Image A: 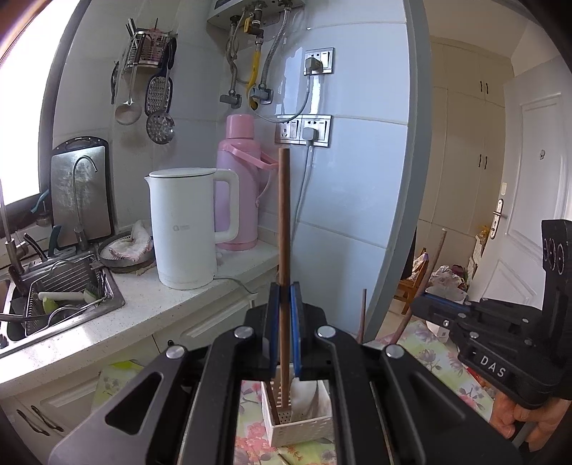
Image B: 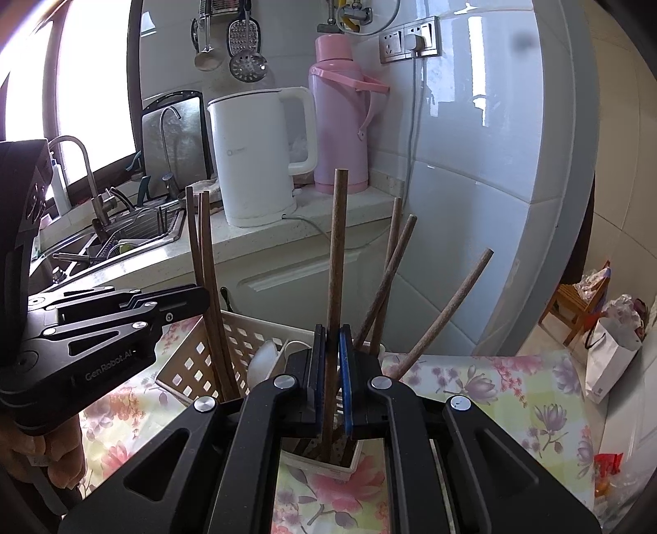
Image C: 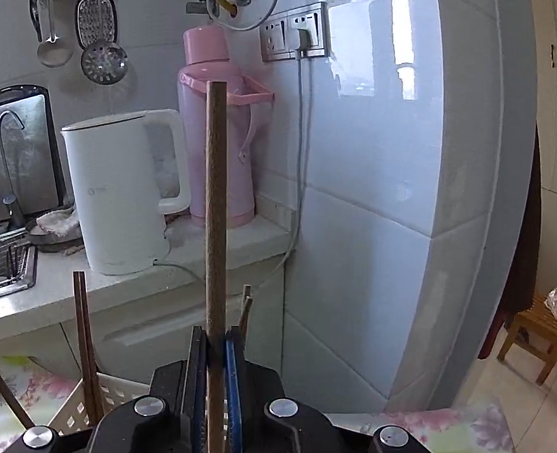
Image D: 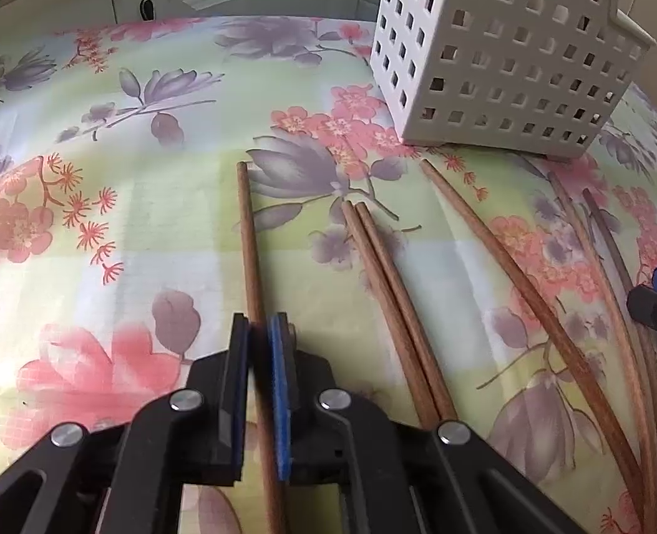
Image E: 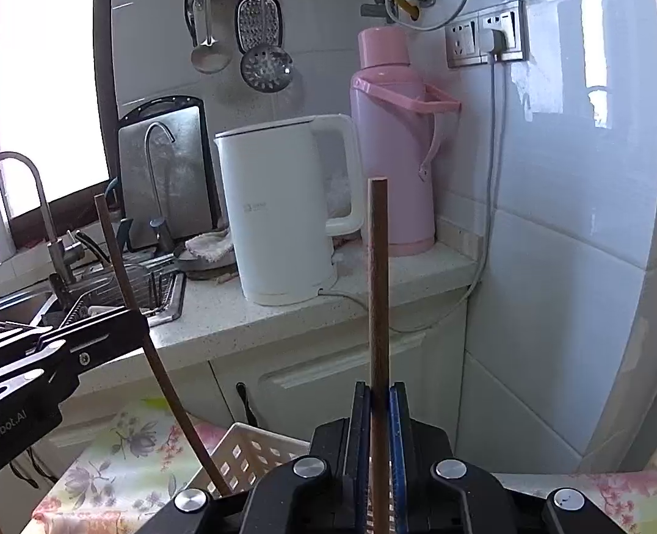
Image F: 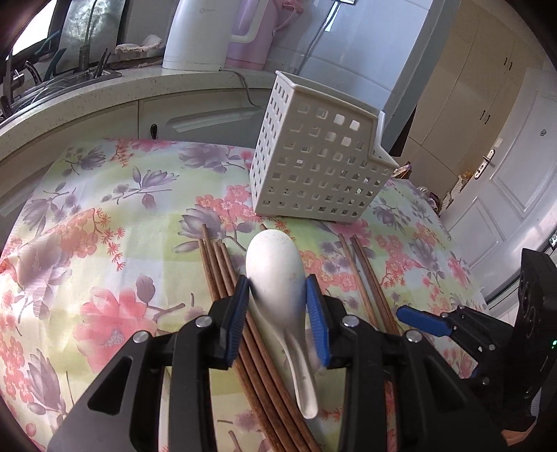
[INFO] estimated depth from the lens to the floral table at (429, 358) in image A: 15.4 in.
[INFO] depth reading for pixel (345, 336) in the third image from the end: 5.4 in.
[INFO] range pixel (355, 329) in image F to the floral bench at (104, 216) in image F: 9.3 in.
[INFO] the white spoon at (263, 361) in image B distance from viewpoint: 7.0 in.
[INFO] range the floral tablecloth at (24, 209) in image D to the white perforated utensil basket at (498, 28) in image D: 9.0 in.
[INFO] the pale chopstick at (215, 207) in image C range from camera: 4.3 in.
